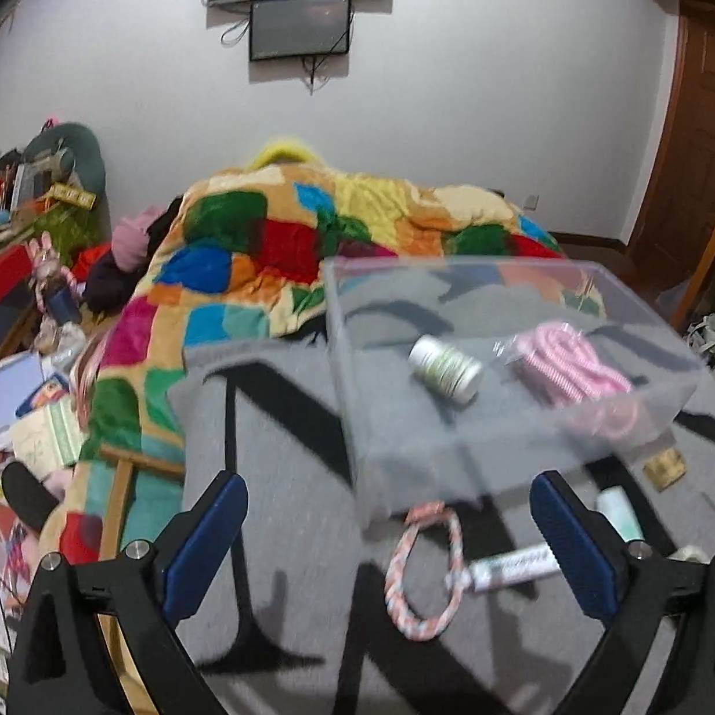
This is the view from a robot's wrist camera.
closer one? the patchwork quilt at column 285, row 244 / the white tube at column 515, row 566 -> white tube
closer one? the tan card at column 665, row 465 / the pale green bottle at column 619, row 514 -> pale green bottle
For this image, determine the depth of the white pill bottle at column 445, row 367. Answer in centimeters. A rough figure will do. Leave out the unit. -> 24
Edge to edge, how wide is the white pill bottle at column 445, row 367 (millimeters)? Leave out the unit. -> 35
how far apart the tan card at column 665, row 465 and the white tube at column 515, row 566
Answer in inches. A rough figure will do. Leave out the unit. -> 6
